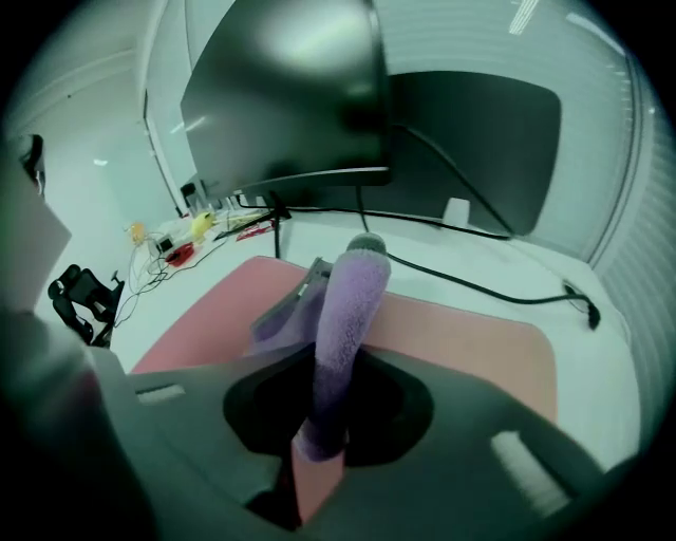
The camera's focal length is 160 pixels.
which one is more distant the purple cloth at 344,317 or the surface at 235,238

the surface at 235,238

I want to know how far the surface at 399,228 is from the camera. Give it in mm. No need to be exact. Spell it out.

two hundred eighty-eight millimetres

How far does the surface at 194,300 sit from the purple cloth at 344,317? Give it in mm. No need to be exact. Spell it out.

three hundred one millimetres

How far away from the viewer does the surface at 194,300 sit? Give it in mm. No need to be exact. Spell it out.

two hundred thirty millimetres

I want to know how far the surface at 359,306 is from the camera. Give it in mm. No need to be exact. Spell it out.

seventy-seven millimetres

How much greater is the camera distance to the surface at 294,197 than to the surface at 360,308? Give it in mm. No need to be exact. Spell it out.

three hundred seventy-seven millimetres

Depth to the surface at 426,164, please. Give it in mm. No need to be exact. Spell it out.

two hundred twenty-one millimetres

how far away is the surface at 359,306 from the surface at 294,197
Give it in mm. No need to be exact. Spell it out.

four hundred sixty-two millimetres

